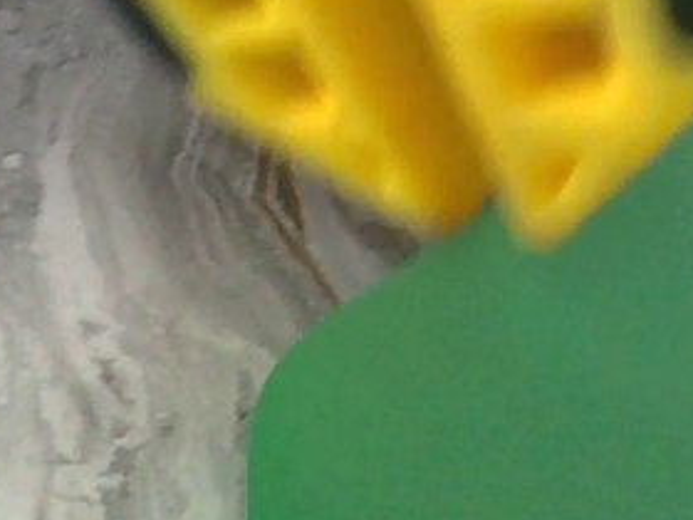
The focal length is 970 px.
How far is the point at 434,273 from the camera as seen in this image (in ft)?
0.472

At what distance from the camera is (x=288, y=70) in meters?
0.110

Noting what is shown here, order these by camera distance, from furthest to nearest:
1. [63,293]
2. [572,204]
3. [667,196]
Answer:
[667,196] → [63,293] → [572,204]

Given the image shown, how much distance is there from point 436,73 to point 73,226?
56 mm

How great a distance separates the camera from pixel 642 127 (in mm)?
86

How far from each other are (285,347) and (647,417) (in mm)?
52

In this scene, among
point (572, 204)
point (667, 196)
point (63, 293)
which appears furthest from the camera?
point (667, 196)

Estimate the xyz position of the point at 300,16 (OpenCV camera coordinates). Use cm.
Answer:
(-0.5, -2.2, 9.3)

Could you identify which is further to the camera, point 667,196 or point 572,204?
point 667,196

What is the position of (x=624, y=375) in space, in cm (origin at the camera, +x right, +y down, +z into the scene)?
(4.0, 1.7, 14.2)

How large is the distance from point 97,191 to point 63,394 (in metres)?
0.031

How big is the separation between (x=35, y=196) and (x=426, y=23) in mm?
60

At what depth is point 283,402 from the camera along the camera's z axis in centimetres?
13.0

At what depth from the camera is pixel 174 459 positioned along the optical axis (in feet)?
0.406

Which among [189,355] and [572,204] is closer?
[572,204]

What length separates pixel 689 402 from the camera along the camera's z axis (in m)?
0.143

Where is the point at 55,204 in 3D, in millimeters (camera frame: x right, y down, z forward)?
(-41, -8, 135)

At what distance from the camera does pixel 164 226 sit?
0.138 metres

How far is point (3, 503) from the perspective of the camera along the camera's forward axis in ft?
0.376

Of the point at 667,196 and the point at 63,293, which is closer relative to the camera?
the point at 63,293

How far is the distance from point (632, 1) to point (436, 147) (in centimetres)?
3.8

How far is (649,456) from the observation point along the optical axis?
0.451 ft
